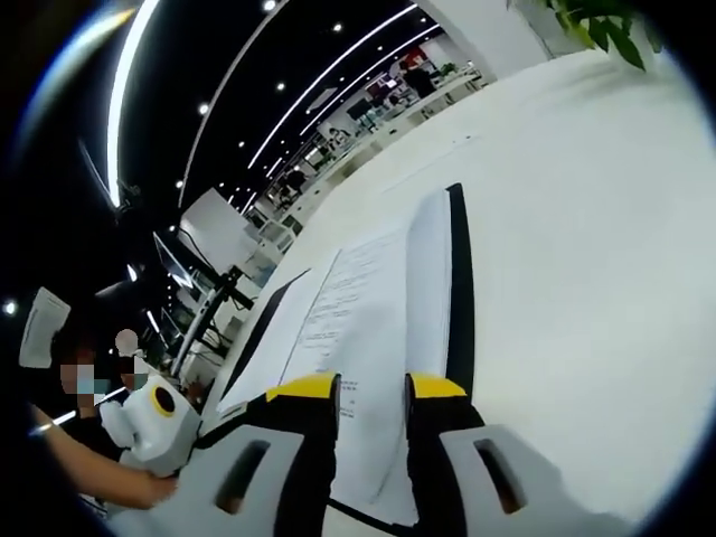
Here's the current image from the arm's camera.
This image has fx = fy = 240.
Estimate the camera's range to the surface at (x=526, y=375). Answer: ~3 in
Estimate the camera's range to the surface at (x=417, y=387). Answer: ~4 in
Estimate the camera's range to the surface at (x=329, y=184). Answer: ~104 in
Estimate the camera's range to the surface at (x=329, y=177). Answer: ~101 in
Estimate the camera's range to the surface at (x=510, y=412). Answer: ~3 in
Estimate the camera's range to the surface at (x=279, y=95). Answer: ~141 in
